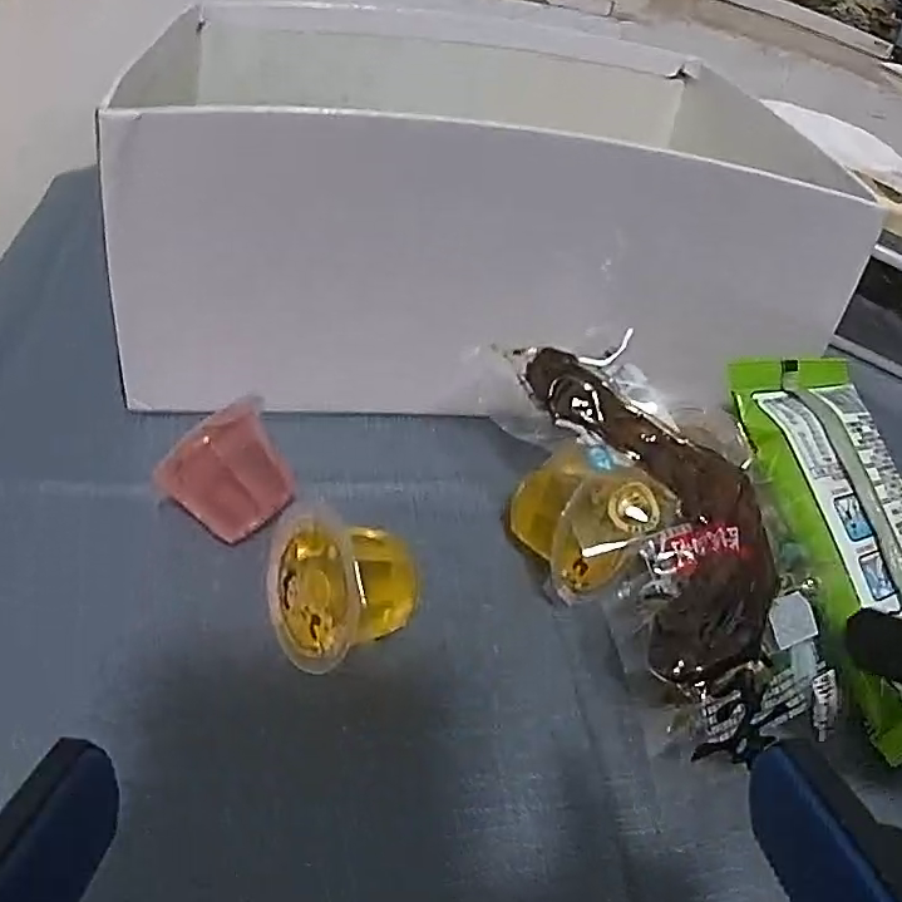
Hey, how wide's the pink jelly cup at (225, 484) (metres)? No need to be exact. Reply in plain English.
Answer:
A gripper closing on the pink jelly cup at (225, 484) needs an opening of about 0.04 m.
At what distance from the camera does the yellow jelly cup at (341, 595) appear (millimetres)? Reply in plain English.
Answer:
The distance from the camera to the yellow jelly cup at (341, 595) is 202 mm.
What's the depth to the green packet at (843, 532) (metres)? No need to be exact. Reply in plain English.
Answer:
The depth of the green packet at (843, 532) is 0.24 m.
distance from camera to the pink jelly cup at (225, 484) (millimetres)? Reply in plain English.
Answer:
The estimated depth of the pink jelly cup at (225, 484) from the camera is 229 mm.
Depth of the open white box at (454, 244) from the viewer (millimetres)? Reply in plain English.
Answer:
The open white box at (454, 244) sits 240 mm from the camera.
